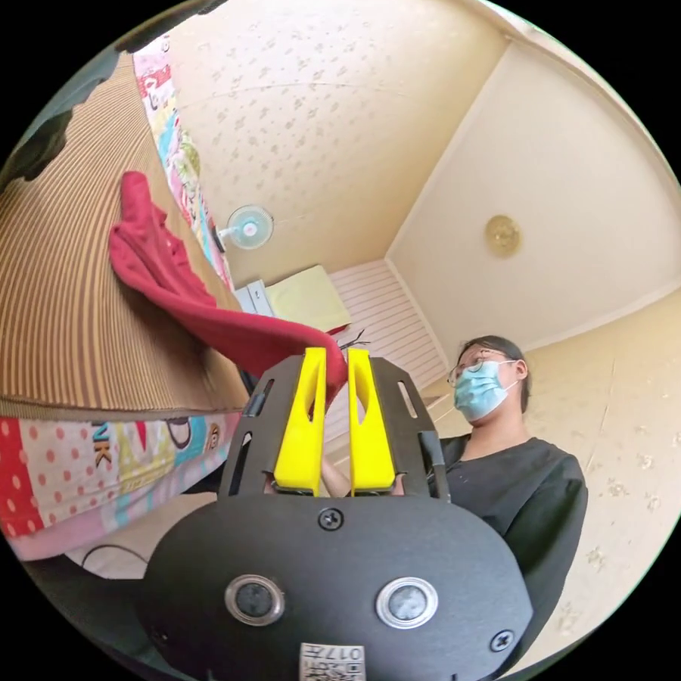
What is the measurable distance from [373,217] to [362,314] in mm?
1697

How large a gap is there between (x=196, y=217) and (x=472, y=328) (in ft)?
12.260

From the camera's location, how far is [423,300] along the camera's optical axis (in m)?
3.921

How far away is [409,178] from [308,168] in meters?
1.468

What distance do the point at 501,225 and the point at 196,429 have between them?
124.03 inches

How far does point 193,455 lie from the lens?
1.142 feet

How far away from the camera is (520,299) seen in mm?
2122

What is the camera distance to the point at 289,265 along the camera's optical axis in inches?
124.31

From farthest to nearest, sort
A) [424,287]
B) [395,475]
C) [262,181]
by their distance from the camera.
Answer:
[424,287] → [262,181] → [395,475]

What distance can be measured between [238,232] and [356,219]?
1750mm

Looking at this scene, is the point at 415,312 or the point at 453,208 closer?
the point at 453,208

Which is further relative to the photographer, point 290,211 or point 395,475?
point 290,211

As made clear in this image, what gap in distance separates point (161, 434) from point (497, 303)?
3.400 m

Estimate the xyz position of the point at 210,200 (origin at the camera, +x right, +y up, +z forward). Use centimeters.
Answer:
(-121.0, 133.0, 154.7)

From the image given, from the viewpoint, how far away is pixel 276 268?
121.40 inches

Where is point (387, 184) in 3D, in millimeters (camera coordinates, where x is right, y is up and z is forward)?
(614, 2061, 2352)

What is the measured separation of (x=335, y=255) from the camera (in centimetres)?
348.4

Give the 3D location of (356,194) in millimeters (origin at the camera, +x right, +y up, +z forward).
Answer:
(193, 1844, 2354)

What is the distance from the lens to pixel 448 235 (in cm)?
272.4

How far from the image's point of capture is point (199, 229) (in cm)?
114.6

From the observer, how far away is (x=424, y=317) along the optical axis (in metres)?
4.106

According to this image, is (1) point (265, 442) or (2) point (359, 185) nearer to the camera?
(1) point (265, 442)

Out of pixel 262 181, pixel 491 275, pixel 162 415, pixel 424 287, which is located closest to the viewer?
pixel 162 415
